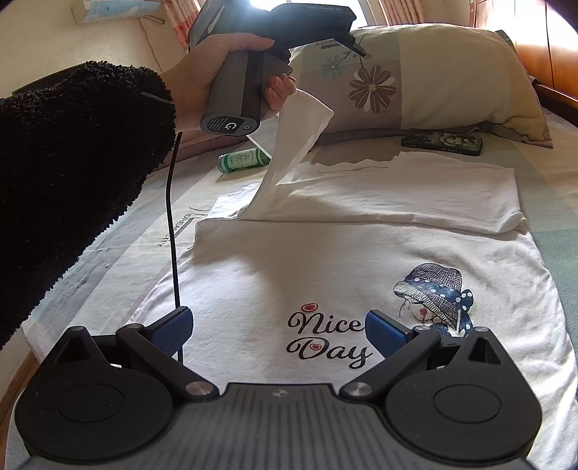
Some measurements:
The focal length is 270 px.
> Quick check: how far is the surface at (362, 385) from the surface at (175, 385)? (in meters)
0.047 m
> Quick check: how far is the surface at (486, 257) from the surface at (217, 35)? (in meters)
0.312 m
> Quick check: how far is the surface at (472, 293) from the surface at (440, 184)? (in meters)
0.192 m
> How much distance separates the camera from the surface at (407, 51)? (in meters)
0.410 m
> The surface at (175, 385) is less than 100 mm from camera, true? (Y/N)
Y
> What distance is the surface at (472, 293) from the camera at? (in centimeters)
18.4 cm
